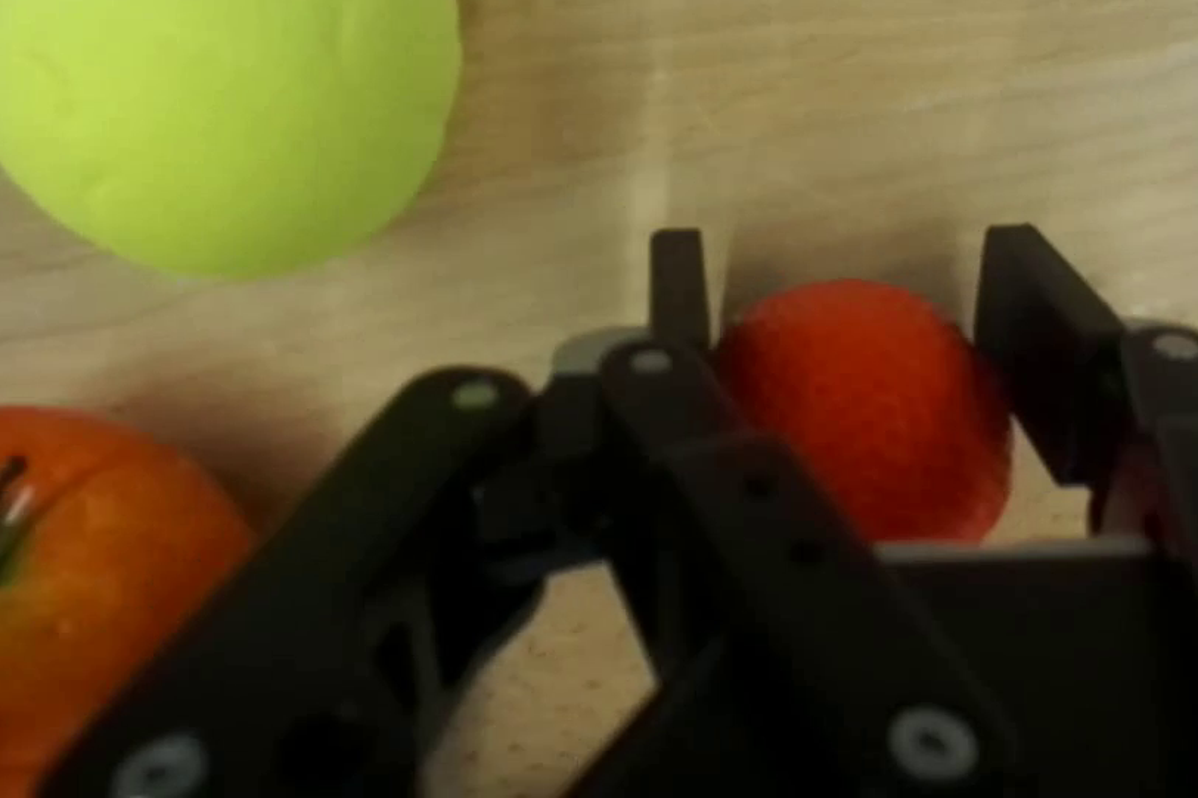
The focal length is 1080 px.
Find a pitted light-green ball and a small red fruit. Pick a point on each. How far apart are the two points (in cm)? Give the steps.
Pitted light-green ball: at (207, 21), depth ≈ 11.8 cm
Small red fruit: at (856, 375), depth ≈ 13.7 cm
Difference in the image plane ≈ 8.4 cm
Depth difference = 13.7 − 11.8 = 1.9 cm
Distance = √(difference in the image plane² + depth difference²) = √(8.4² + 1.9²) = 8.6 cm
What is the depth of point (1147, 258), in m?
0.168
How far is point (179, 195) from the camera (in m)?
0.127
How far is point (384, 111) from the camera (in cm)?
13.2
